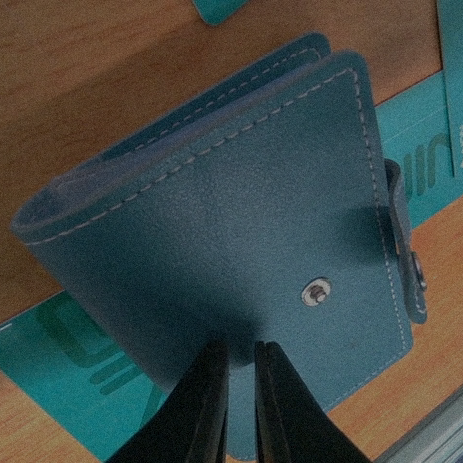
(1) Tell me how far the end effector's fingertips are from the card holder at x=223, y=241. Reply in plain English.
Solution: About 1.4 in from the card holder at x=223, y=241.
